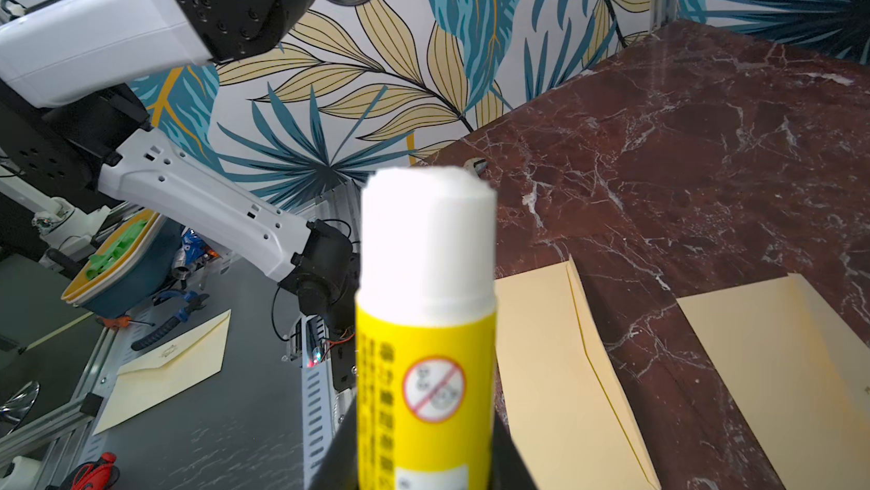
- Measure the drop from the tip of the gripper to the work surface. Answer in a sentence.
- The drop is 30.1 cm.
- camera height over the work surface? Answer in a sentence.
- It's 39.6 cm up.
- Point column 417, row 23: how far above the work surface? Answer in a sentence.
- It's 20.2 cm up.
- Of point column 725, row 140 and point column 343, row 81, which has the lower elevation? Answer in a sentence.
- Point column 725, row 140 is lower.
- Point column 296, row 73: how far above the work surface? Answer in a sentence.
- Its height is 22.3 cm.
